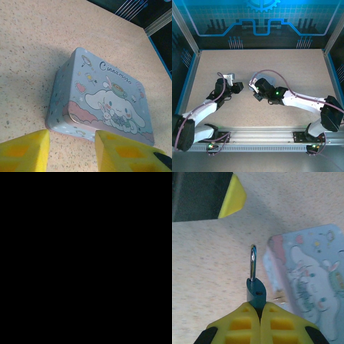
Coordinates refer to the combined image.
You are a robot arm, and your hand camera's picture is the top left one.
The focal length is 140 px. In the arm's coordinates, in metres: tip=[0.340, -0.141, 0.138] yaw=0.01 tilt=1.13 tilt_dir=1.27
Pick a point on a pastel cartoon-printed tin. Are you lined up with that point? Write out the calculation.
Pastel cartoon-printed tin: pixel (106, 96)
Spot straight below the gripper: (19, 154)
Offset right in the picture: about 0.094 m
Offset up in the picture: about 0.079 m
Picture right, in the arm's axes = (cos(yaw), sin(yaw)) = (cos(0.01), sin(0.01)) = (1.000, 0.010)
Picture up, in the arm's axes = (-sin(yaw), cos(yaw)) = (-0.010, 1.000)
Move = offset right * picture right + offset up * picture up = 0.094 * (1.000, 0.010) + 0.079 * (-0.010, 1.000) = (0.093, 0.080) m
Target = tip + move = (0.340, -0.141) + (0.093, 0.080) = (0.433, -0.061) m
Length of the move = sqrt(0.093^2 + 0.080^2) = 0.123 m
Lined up (within 0.02 m)? 0.123 >= 0.02, so no
